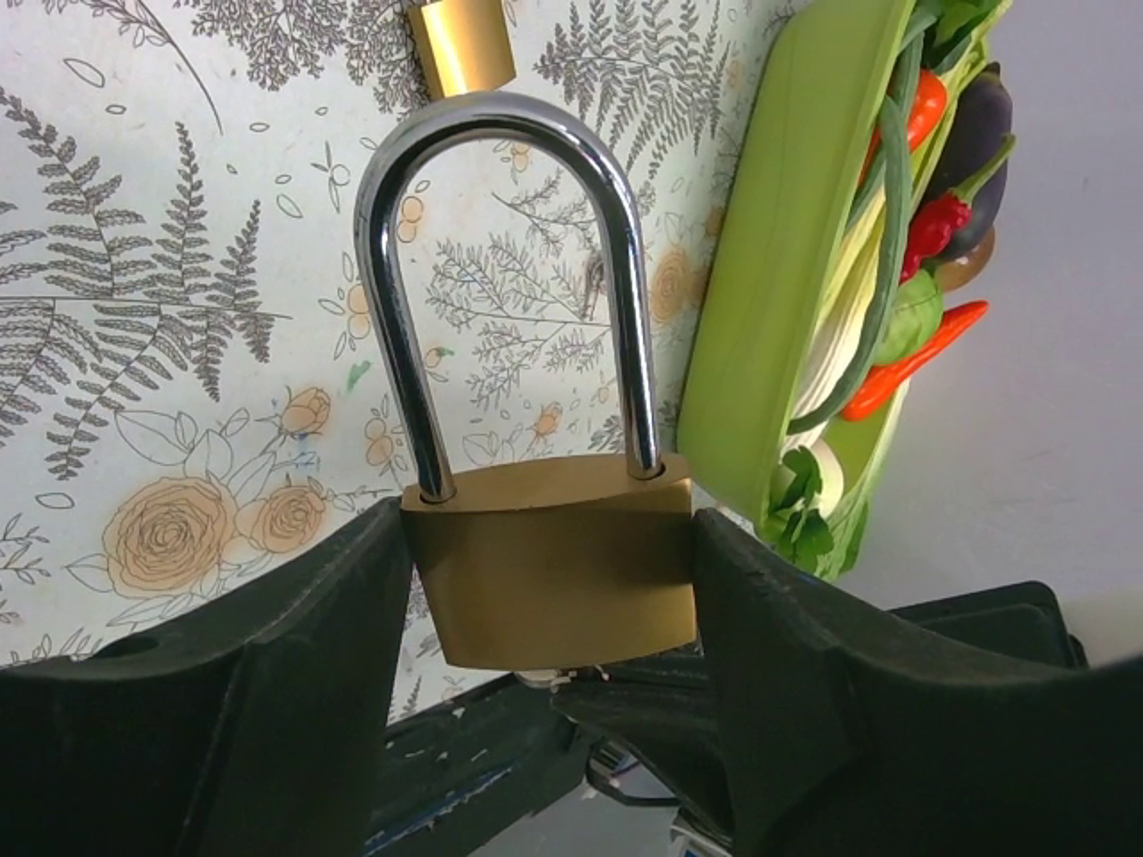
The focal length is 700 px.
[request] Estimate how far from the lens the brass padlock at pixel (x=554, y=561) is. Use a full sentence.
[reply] The depth of the brass padlock at pixel (x=554, y=561) is 13.9 cm.
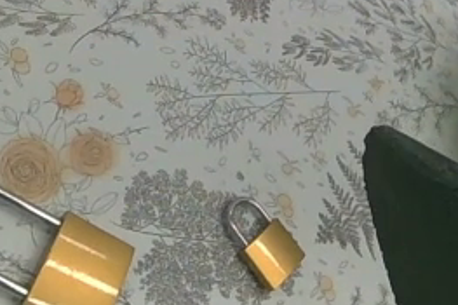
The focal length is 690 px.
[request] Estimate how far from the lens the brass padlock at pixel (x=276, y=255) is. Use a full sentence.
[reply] The depth of the brass padlock at pixel (x=276, y=255) is 42.8 cm.
